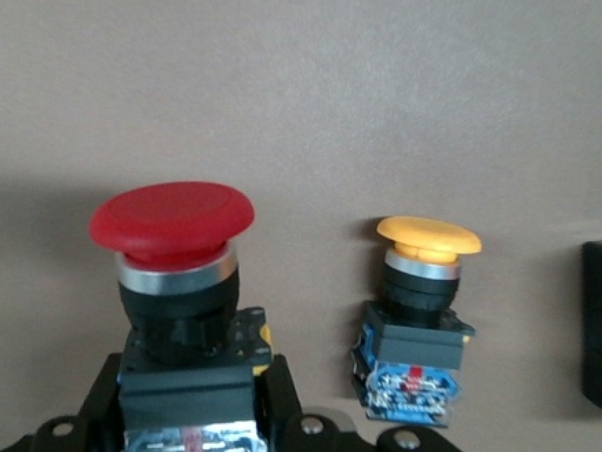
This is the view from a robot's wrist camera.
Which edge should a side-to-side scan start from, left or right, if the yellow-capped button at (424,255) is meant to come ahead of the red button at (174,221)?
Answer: right
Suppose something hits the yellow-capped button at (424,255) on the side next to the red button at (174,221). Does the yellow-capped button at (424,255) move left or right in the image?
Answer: right
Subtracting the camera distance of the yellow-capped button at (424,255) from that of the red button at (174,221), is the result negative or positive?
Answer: negative
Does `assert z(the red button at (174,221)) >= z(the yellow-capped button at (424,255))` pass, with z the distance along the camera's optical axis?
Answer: no
